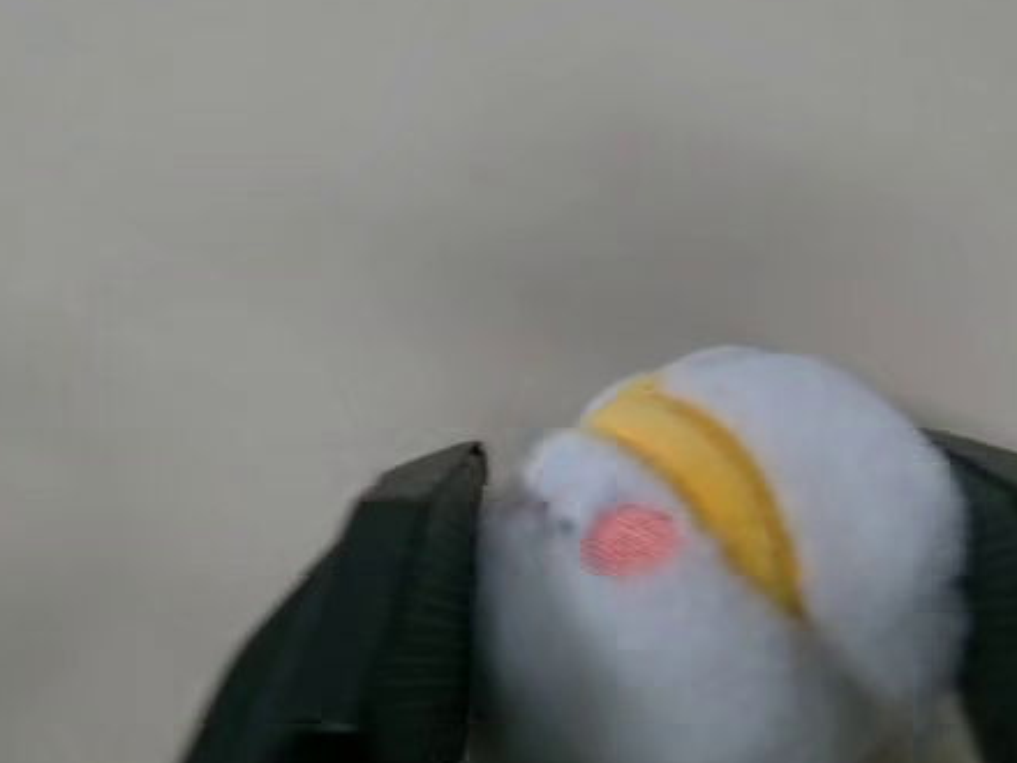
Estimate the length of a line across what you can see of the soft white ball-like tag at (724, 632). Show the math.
Actual size ≈ 4.3 cm
Endpoints: (479, 632), (964, 632)
Size in the image = 964 − 479 = 485 px
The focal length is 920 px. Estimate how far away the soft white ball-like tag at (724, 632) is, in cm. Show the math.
Depth = focal length × actual size / size in the image = 920 × 4.3 / 485 = 8.2 cm
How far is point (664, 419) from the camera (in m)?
0.083
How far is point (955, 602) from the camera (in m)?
0.082
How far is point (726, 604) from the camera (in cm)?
7.5
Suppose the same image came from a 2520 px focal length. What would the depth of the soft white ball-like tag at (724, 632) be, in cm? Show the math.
Depth = focal length × actual size / size in the image = 2520 × 4.3 / 485 = 22.3 cm
